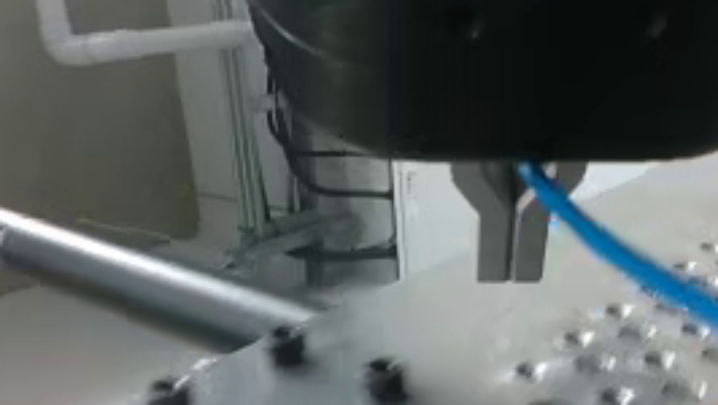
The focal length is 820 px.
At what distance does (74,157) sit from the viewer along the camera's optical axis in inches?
94.90

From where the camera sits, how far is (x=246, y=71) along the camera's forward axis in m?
1.938

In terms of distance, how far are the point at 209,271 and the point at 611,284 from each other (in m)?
0.173

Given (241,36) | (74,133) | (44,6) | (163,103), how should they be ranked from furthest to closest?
(163,103) → (74,133) → (241,36) → (44,6)

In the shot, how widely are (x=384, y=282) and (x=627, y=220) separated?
5.984 feet

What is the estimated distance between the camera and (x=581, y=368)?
0.563 feet

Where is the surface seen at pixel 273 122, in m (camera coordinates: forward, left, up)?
(2.029, 0.204, 0.193)

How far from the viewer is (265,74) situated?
1990mm

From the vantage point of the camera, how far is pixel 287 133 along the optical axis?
2.058m

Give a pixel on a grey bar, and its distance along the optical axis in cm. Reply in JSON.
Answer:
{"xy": [71, 263], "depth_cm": 37.4}

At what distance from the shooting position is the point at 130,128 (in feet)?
8.263

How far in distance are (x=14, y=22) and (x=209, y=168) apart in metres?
0.653

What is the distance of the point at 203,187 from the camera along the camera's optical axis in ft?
8.656

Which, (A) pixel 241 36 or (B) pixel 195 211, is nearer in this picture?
(A) pixel 241 36

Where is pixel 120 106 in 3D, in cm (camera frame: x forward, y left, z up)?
(248.9, 68.7, 27.7)

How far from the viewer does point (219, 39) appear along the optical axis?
1.748 meters

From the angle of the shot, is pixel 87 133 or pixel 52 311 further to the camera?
pixel 87 133
